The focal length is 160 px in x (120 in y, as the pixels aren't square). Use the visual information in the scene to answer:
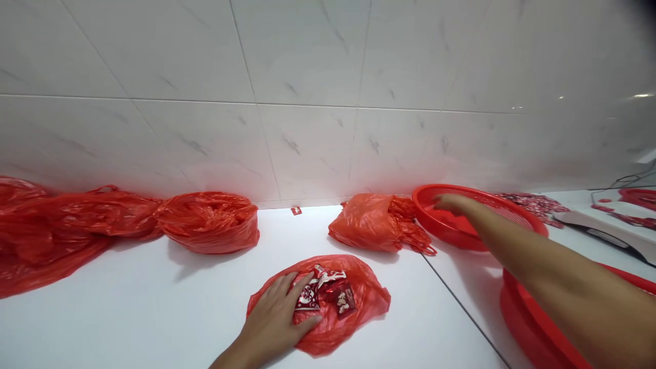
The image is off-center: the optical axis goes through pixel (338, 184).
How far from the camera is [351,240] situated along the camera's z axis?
43.5 centimetres

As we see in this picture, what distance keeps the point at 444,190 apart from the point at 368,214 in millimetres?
408

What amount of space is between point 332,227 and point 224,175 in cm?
39.9

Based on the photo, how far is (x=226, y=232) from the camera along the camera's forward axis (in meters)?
0.367

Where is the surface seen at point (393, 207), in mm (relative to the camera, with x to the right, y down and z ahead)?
(172, 95, 507)

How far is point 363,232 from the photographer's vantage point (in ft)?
1.309

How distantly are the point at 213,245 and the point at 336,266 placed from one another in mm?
301

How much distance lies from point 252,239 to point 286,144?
1.217ft

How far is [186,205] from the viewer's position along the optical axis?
1.658 feet

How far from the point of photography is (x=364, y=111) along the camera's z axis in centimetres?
43.8

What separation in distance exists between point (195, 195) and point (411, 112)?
2.339 feet

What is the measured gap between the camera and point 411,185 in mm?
677

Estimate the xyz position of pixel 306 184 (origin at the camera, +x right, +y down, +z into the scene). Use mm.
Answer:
(-114, 0, 588)

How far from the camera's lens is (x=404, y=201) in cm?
52.2

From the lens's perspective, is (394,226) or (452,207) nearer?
(394,226)

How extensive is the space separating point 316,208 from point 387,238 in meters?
0.368

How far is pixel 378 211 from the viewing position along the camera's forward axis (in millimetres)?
428

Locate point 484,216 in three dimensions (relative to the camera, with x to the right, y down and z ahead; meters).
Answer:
(0.295, 0.087, 0.327)

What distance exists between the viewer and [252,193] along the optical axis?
582 millimetres
